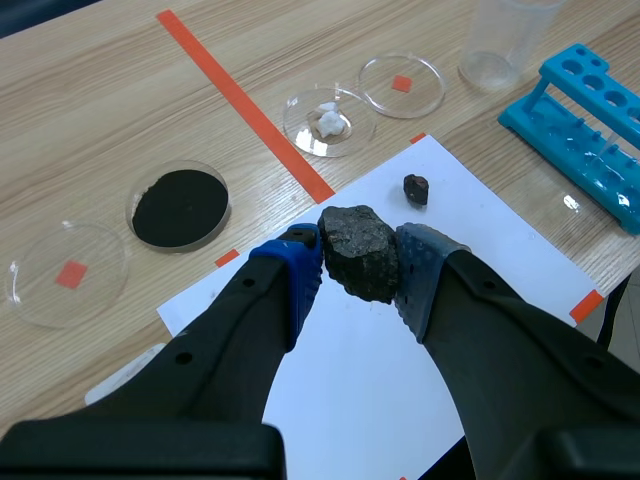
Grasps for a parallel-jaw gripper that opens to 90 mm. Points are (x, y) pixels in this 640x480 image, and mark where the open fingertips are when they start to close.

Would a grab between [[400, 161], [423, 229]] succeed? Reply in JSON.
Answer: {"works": true}

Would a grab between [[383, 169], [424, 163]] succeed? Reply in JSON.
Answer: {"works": false, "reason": "misses"}

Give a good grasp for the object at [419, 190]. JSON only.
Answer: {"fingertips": [[393, 197], [435, 190]]}

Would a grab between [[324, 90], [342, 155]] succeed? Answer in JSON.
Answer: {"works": true}

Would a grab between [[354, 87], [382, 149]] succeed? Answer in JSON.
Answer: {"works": false, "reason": "misses"}

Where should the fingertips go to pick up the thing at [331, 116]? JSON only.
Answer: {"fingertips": [[325, 95], [334, 150]]}

